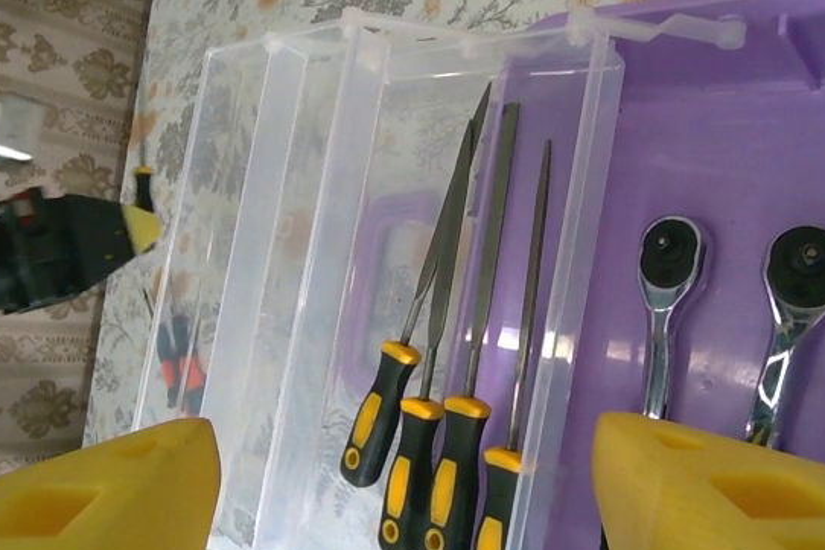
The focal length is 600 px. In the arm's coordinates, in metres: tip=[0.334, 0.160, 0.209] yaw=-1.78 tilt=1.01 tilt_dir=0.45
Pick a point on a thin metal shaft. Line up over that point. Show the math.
Thin metal shaft: pixel (510, 111)
Spot straight below the gripper: (746, 410)
Error right in the image ~ -0.048 m
Error up in the image ~ 0.116 m
Image right, in the arm's axes = (cos(yaw), sin(yaw)) = (cos(-1.78), sin(-1.78)) = (-0.208, -0.978)
Image up, in the arm's axes = (-sin(yaw), cos(yaw)) = (0.978, -0.208)
Move = error right * image right + error up * image up = -0.048 * (-0.208, -0.978) + 0.116 * (0.978, -0.208) = (0.123, 0.023) m
Goal = tip + move = (0.334, 0.160) + (0.123, 0.023) = (0.457, 0.183) m
Distance to move = sqrt(0.123**2 + 0.023**2) = 0.125 m
Lined up already (within 0.02 m)? 0.125 >= 0.02, so no
